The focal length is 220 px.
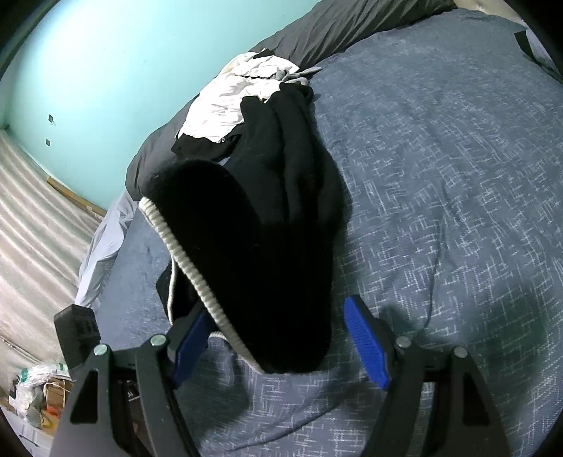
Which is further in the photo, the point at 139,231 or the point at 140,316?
the point at 139,231

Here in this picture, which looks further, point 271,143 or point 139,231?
point 139,231

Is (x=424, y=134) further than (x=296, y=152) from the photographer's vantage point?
No

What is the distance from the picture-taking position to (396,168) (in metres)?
0.18

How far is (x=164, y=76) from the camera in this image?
77.2cm

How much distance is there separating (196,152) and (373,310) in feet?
1.89

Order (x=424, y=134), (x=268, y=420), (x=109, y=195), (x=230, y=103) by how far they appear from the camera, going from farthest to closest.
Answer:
(x=109, y=195) > (x=230, y=103) > (x=424, y=134) > (x=268, y=420)

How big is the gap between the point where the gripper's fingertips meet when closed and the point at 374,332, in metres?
0.07

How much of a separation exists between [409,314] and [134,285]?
0.62 meters

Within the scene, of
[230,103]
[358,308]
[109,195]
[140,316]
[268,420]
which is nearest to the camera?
[358,308]

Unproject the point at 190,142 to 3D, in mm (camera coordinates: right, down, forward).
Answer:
(-262, -287, 548)

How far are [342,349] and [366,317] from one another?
0.07m

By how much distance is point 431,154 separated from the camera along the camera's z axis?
0.516 ft

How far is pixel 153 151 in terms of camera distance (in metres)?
0.86

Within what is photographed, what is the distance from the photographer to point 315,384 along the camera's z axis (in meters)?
0.13

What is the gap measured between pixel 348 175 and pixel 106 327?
2.836 feet

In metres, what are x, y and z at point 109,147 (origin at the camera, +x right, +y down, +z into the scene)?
(-1.177, -0.643, 1.047)

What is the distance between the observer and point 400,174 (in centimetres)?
17.5

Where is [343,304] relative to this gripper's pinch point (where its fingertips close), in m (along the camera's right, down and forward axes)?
(0.048, 0.013, 0.027)

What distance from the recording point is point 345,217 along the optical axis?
19.4cm

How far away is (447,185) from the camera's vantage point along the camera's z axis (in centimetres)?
13.8

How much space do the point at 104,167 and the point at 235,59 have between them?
4.285 feet

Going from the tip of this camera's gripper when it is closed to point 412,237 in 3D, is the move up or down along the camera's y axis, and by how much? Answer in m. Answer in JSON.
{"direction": "up", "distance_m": 0.039}

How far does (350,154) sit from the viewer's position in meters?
0.23

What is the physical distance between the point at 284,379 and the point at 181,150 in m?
0.65

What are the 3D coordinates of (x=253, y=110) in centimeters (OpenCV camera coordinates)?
(-5.2, -26.0, 37.4)

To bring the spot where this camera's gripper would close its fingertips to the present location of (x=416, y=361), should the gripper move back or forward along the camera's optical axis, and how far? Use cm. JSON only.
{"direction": "back", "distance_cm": 7.3}
